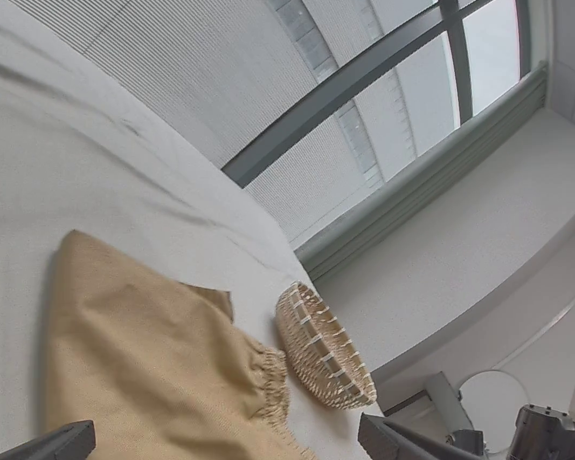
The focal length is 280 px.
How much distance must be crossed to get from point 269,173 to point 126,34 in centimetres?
91.3

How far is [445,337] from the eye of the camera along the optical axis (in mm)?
1940

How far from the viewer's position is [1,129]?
0.646 feet

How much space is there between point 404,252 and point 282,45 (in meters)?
1.496

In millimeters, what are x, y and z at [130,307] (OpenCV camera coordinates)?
(-114, 54, 175)

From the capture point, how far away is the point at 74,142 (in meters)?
0.308

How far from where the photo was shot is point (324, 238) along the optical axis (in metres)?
1.841

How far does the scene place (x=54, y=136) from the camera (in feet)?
0.906

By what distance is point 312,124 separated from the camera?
1.377 m

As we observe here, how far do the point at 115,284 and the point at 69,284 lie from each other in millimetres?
35

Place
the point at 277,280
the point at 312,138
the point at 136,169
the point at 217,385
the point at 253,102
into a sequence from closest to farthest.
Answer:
the point at 217,385 → the point at 136,169 → the point at 277,280 → the point at 253,102 → the point at 312,138

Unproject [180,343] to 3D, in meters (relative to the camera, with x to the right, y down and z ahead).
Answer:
(-0.085, 0.092, 0.201)

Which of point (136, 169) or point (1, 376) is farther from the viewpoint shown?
point (136, 169)

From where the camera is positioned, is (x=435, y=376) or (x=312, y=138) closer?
(x=312, y=138)

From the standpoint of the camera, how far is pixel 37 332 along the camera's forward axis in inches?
4.90

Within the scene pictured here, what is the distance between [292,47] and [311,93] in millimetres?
249

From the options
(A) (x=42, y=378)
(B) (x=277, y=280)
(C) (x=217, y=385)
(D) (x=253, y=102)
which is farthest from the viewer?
(D) (x=253, y=102)

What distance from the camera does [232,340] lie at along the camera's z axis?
0.253 meters

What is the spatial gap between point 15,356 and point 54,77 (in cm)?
52.8

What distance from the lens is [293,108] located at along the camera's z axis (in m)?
1.413

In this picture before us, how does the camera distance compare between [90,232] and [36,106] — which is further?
[36,106]

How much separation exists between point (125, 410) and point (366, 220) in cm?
185.9

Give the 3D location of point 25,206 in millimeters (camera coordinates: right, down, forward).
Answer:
(-222, -32, 176)
